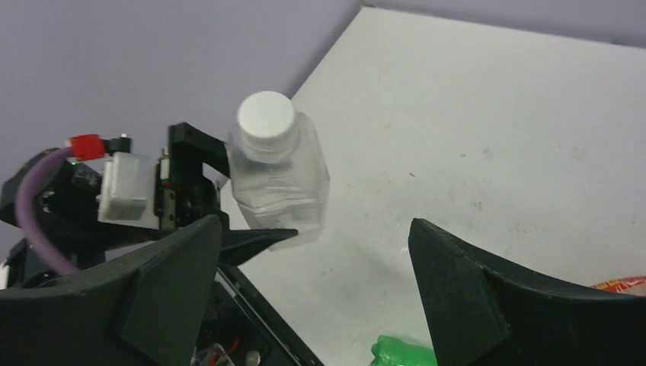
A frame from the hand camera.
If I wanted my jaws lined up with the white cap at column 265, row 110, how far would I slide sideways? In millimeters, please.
I'd say 34 millimeters left.
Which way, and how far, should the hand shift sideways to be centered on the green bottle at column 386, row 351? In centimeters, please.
Roughly 9.5 centimeters right.
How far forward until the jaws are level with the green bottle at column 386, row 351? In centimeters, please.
3.3 centimeters more.
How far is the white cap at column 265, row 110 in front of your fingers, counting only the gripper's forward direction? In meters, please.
Roughly 0.099 meters ahead of the tips.
